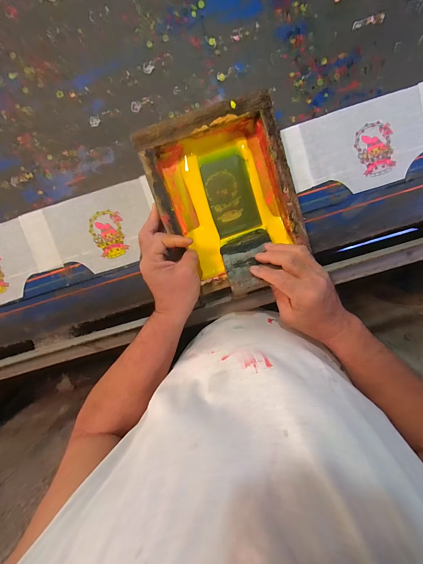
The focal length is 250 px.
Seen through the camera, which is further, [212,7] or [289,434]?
[212,7]

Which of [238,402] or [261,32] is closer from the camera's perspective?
[238,402]

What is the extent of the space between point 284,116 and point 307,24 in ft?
0.490

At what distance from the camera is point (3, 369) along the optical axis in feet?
1.783

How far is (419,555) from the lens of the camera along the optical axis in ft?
0.552

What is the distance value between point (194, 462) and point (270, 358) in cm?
14.9

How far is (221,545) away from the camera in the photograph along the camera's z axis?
0.178 m

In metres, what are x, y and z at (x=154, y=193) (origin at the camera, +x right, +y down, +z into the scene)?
(-0.086, -0.139, 0.391)

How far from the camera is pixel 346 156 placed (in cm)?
41.1

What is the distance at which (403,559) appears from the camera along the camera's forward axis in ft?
0.543

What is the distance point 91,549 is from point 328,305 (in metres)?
0.329

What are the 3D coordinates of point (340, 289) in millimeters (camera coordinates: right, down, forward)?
(752, 42, 1381)

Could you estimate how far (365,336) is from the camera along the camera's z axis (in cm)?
34.5

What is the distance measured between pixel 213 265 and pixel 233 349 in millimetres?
154

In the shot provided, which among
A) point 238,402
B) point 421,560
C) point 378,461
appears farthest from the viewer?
point 238,402

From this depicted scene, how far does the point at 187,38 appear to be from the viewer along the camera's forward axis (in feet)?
1.368

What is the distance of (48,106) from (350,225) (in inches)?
22.89

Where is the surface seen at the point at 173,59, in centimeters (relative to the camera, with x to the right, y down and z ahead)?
(-6.3, -38.1, 42.3)

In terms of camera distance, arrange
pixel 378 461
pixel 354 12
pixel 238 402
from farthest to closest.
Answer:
pixel 354 12 > pixel 238 402 > pixel 378 461

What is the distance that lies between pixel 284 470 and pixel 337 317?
19.8 cm

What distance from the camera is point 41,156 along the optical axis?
463 mm

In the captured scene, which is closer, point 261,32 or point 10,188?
point 261,32

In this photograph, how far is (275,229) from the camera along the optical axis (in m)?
0.431
